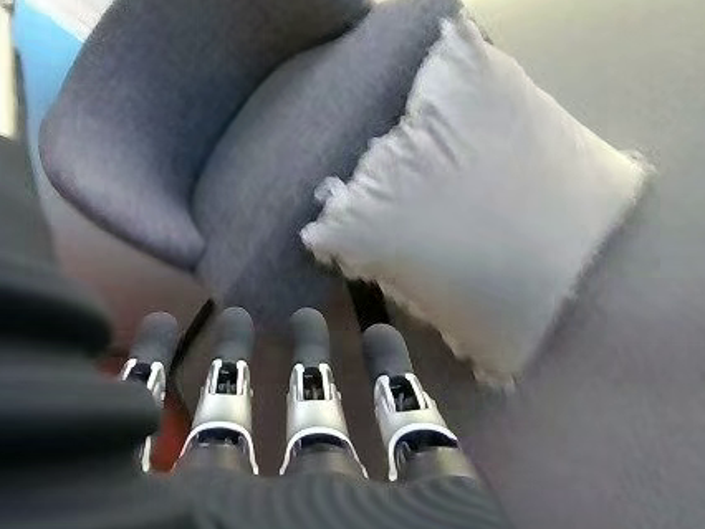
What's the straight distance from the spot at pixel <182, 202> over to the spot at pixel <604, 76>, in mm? about 814mm
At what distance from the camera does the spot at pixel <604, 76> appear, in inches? about 39.0in
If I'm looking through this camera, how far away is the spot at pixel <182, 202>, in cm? about 104.3cm
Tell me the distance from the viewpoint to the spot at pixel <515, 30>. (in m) about 1.222m
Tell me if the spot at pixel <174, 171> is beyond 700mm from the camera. yes
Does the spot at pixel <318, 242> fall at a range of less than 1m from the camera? yes
